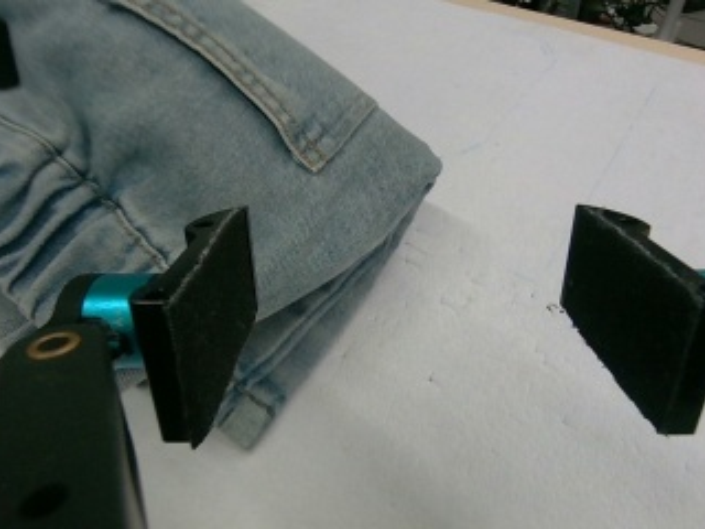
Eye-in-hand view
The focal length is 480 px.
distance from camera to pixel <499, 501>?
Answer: 16.4 cm or so.
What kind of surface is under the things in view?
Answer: A flat white surface
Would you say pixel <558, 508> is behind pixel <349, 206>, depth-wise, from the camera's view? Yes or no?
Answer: No.
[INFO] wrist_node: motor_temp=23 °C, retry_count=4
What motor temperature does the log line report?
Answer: 23 °C
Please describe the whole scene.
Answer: A folded piece of light-blue denim clothing lies on a white surface, on the left side of the view. Two black gripper fingers with teal parts reach into the view, open and holding nothing between them. Some dark clutter can be seen past the surface's edge at the top right.
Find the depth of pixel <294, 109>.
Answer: I'd estimate 20.0 cm.
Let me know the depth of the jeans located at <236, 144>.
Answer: The jeans located at <236, 144> sits about 20.1 cm away.
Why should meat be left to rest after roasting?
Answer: Resting helps the meat keep its juices when it is cut.
